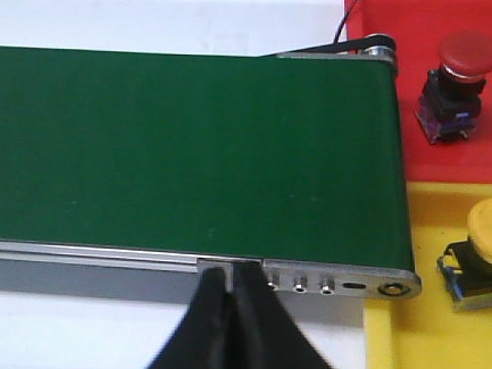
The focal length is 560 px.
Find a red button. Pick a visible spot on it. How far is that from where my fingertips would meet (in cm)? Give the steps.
Where the fingertips would meet: pixel (241, 310), depth ≈ 11.7 cm
Red button: pixel (469, 53), depth ≈ 35.6 cm
Ahead = object depth - fingertip depth = 35.6 - 11.7 = 23.9 cm
Right of the fingertips ≈ 15.0 cm
Down from the fingertips ≈ -9.7 cm
Distance = √(ahead² + right² + down²) = √(23.9² + 15.0² + (-9.7)²) = 29.8 cm
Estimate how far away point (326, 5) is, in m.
0.512
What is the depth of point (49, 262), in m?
0.310
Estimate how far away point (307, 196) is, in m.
0.309
